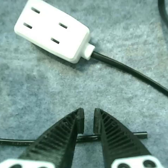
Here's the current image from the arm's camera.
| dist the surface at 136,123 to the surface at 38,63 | 3.7 in |
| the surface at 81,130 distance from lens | 4.3 in |
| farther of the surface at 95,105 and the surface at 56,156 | The surface at 95,105 |
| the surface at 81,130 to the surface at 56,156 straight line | 1.3 in |
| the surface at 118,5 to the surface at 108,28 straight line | 0.8 in |
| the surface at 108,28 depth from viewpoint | 5.0 in |
